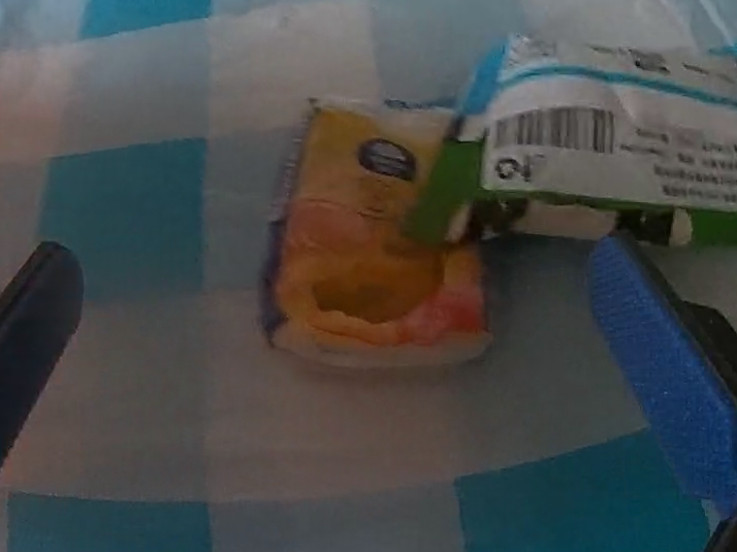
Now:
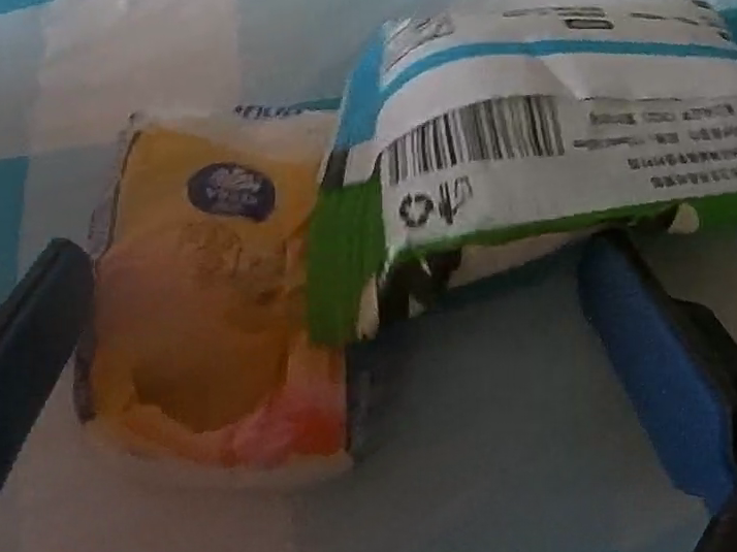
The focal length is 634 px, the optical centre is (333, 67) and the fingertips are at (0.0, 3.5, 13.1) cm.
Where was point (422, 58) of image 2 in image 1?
[531, 68]
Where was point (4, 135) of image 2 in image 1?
[178, 121]
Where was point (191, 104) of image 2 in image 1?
[352, 96]
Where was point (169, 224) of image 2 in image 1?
[345, 178]
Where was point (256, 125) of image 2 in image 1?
[401, 114]
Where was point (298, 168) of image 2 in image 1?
[431, 147]
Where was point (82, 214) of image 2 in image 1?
[263, 179]
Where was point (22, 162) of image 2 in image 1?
[200, 142]
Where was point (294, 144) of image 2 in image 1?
[427, 129]
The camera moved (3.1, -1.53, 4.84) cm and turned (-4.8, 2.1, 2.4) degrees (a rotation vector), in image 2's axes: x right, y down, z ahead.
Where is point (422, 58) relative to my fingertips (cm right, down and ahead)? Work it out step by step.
In image 1: (531, 68)
Lens distortion: too large to triangulate
Depth by eye ≈ 11.2 cm
Right of the camera = (x − centre x) × depth ÷ focal length = (422 − 333) × 11.2 ÷ 634 = 1.6 cm
Down from the camera = (y − centre y) × depth ÷ focal length = (58 − 67) × 11.2 ÷ 634 = -0.2 cm
From the fingertips = (right, down, depth) − fingertips = (1.6, -0.2, 11.2) − (0.0, 3.5, 13.1) = (1.6, -3.7, -1.9) cm
Between the fingers? no
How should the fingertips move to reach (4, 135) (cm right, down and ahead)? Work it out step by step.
In image 1: (178, 121)
Lens distortion: too large to triangulate
Depth by eye ≈ 15.3 cm
Right of the camera ≈ -8.8 cm
Down from the camera ≈ 1.8 cm
From the fingertips = (right, down, depth) − fingertips = (-8.8, 1.8, 15.3) − (0.0, 3.5, 13.1) = (-8.8, -1.7, 2.2) cm
Between the fingers? no
